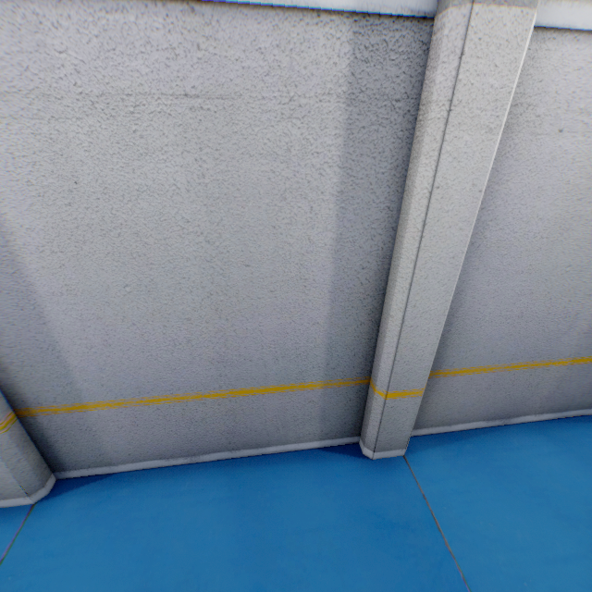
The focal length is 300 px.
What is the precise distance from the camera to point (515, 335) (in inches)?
126

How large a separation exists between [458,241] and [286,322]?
1.56m

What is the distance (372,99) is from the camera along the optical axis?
6.47 ft

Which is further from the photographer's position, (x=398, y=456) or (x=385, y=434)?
(x=398, y=456)

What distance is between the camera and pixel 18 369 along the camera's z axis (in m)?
2.54

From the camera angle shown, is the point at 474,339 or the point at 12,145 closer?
the point at 12,145

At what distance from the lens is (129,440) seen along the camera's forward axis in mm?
3121

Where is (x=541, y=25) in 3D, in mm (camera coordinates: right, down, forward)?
(1586, -1747, 1911)

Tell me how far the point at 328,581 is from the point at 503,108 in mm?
3843

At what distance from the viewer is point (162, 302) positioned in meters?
2.44

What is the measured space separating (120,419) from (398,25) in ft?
12.9

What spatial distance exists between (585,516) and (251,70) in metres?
4.98

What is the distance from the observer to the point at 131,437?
3.10 meters

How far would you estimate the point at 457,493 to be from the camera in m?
3.18

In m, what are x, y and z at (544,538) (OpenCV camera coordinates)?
(2.38, 2.32, 2.83)

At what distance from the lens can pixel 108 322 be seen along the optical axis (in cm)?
245

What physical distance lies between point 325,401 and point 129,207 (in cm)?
261

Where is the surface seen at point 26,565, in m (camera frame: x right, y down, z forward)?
(-2.36, 2.36, 2.59)

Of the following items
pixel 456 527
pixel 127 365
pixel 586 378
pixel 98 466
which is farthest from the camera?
pixel 586 378

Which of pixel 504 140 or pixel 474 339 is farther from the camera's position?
pixel 474 339

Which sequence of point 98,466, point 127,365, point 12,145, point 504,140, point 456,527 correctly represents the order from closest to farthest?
point 12,145
point 504,140
point 127,365
point 456,527
point 98,466

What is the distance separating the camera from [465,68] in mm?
1763

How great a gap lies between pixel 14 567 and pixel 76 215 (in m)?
3.12
